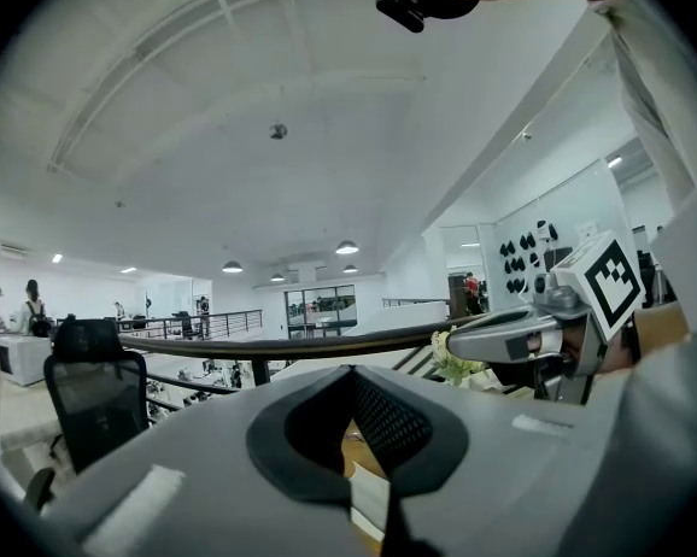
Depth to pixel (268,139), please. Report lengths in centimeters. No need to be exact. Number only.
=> 213
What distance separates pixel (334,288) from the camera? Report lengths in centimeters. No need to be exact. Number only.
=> 662
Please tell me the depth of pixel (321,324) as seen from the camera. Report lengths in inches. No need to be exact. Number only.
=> 256
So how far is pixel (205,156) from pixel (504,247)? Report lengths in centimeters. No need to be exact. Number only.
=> 551
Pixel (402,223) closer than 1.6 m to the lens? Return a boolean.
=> false
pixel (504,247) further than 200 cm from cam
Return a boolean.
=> true
